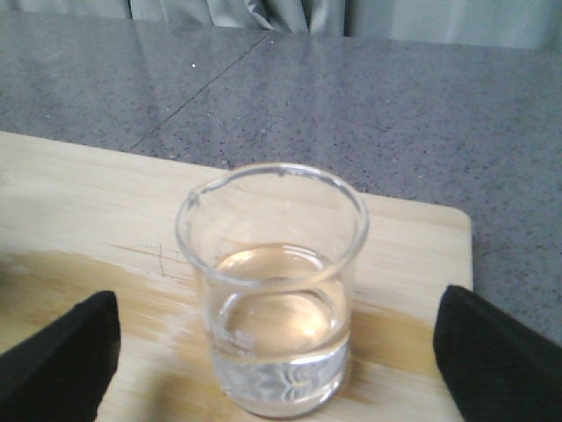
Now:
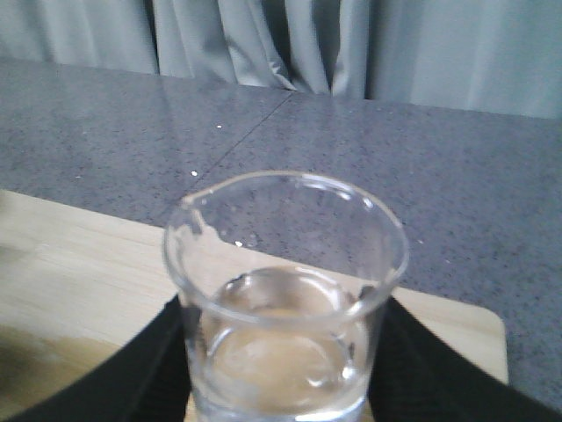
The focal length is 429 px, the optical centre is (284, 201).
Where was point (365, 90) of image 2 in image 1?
[344, 26]
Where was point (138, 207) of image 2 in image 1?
[110, 140]
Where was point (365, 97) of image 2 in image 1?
[344, 34]
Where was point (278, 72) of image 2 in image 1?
[255, 10]
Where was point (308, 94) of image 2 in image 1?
[286, 33]
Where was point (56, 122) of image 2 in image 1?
[24, 67]
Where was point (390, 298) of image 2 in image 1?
on the gripper
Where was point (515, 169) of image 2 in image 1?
[491, 94]
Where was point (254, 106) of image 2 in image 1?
[229, 46]
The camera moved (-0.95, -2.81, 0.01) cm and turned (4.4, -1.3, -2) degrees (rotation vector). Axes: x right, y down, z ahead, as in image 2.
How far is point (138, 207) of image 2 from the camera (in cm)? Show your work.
In image 1: (110, 140)
Lens distortion: small
Corrected for the turn = (110, 140) rotated by (-4.4, 1.3, 2) degrees = (124, 168)
Parallax in y = 168 - 207 = -39 px
Pixels from centre = 168 - 201 = -33 px
Depth = (focal length · move down - pixels from centre · move ahead) / parallax = (429 · (-2.81) - (-33) · 0.01) / (-39) = (-1205.49 - (-0.33)) / (-39) = -1205.16 / (-39) = 30.9 cm
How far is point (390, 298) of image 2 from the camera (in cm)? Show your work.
In image 1: it moves with the camera, so can't triangulate
Estimated depth ≈ 10.7 cm
